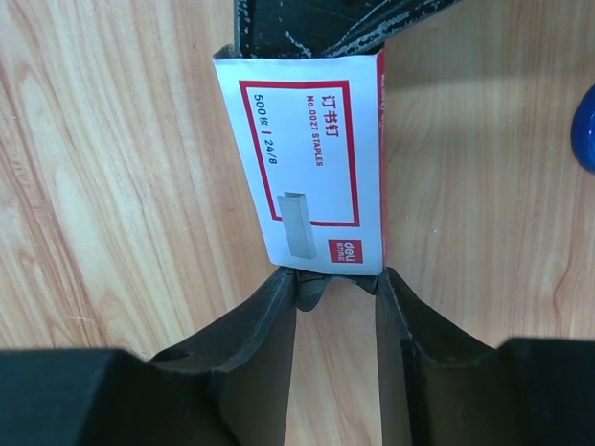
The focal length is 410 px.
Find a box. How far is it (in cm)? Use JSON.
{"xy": [305, 103], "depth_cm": 9.7}
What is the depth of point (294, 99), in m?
0.097
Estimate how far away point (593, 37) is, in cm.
13.2
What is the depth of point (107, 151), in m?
0.130
